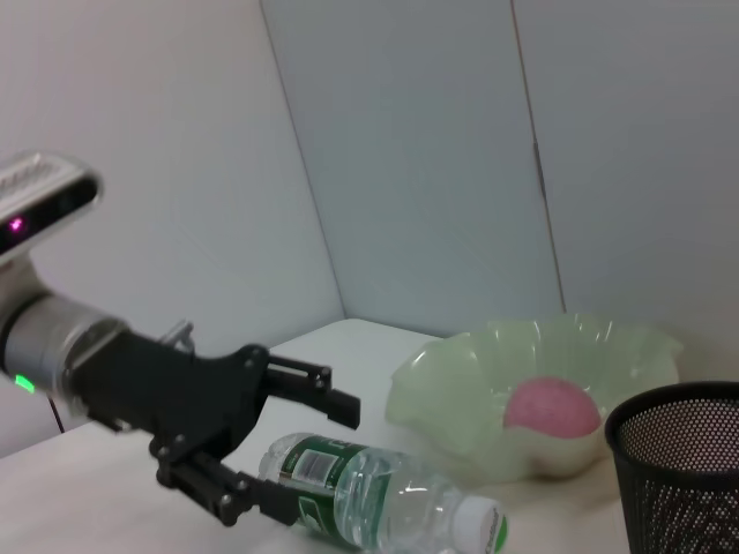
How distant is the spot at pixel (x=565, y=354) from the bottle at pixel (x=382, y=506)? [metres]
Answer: 0.251 metres
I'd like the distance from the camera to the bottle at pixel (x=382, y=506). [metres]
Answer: 0.409 metres
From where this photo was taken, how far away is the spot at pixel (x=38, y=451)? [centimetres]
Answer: 74.3 centimetres
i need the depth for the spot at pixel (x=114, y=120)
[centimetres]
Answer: 80.3 centimetres
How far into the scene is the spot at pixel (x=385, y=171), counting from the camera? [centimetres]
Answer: 78.4 centimetres
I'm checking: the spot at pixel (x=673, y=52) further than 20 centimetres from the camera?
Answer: Yes
